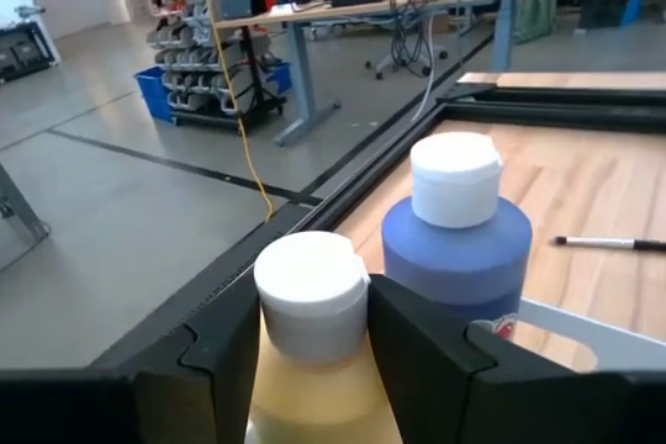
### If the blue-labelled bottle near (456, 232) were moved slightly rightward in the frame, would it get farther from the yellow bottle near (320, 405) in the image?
yes

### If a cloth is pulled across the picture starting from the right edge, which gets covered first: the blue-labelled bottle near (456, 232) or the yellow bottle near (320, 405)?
the blue-labelled bottle

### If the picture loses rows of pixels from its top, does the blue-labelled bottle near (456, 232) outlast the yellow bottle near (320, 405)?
no

